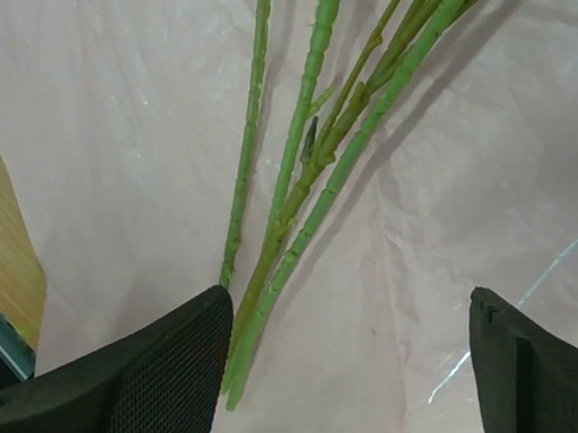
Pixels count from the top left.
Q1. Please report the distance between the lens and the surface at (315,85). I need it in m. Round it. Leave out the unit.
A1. 0.21

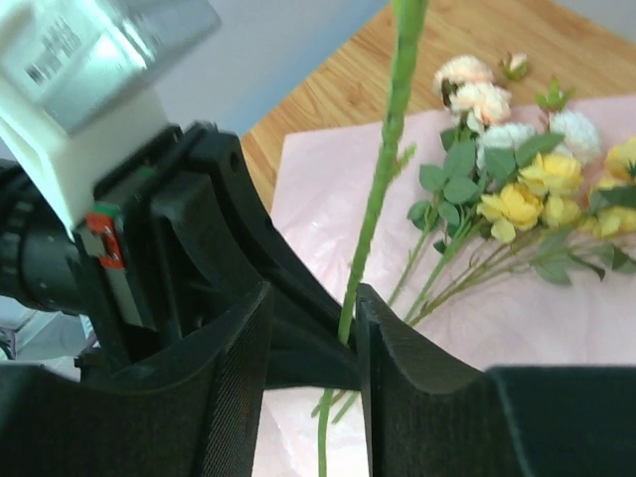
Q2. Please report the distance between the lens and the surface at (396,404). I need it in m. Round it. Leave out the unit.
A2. 0.07

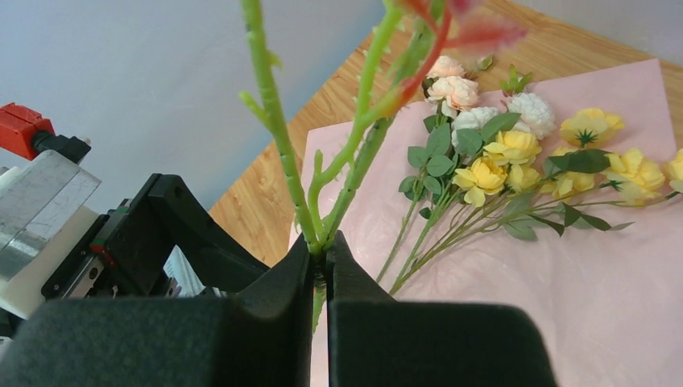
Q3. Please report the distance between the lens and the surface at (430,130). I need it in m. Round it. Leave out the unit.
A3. 0.53

